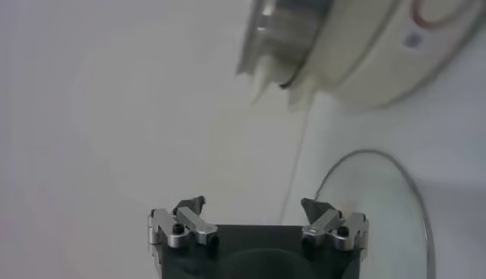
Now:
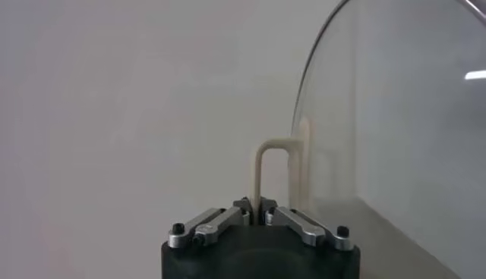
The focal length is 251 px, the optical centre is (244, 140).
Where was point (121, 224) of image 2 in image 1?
[42, 247]
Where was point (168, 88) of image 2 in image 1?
[135, 137]
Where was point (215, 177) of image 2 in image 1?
[148, 226]
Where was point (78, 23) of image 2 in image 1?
[78, 63]
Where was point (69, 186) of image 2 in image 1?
[5, 197]
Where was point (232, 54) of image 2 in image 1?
[197, 127]
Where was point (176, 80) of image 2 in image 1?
[143, 133]
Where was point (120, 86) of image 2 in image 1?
[93, 122]
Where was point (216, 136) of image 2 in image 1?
[161, 190]
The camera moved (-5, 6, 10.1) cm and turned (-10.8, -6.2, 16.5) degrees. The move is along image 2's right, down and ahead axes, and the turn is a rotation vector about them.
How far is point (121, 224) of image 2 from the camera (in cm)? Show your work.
Match in image 1: (42, 247)
Lens distortion: small
With the camera's turn undone = (42, 247) rotated by (10.8, 6.2, -16.5) degrees = (122, 231)
Parallax in y = 231 − 224 = 7 px, too small to triangulate
Depth ≈ 62.5 cm
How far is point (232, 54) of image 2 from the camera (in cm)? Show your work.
Match in image 1: (197, 127)
Lens distortion: small
With the camera's turn undone = (197, 127) rotated by (10.8, 6.2, -16.5) degrees = (215, 90)
Parallax in y = 90 − 54 = 36 px
Pixels from centre = 90 − 140 = -50 px
Depth = (focal length × move down − pixels from centre × move ahead) ÷ parallax = (251 × 6 − (-50) × 10.1) ÷ 36 = (1506 − (-505)) ÷ 36 = 2011 ÷ 36 = 55.9 cm
